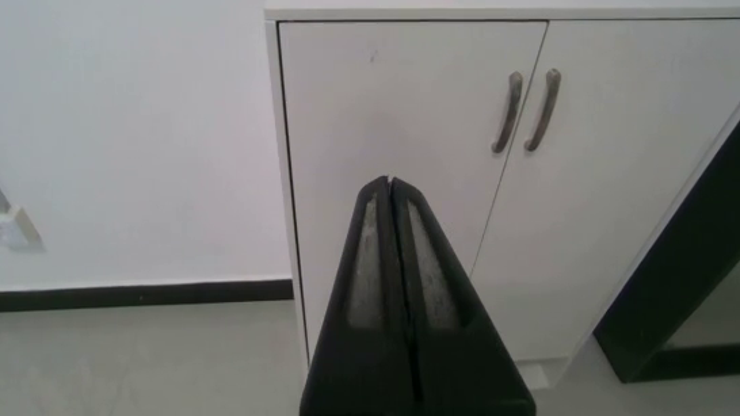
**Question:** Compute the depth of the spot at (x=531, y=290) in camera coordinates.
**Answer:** Approx. 738 millimetres.

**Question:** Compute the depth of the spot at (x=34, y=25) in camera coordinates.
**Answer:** Approx. 650 millimetres.

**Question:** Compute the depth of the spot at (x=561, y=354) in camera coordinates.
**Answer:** Approx. 901 millimetres.

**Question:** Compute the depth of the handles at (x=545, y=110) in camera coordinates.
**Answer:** Approx. 496 millimetres.

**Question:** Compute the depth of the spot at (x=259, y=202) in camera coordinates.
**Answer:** Approx. 917 millimetres.

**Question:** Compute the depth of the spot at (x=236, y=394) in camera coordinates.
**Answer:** Approx. 952 millimetres.

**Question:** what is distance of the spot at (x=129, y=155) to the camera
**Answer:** Approx. 809 millimetres.

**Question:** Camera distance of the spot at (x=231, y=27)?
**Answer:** Approx. 681 millimetres.

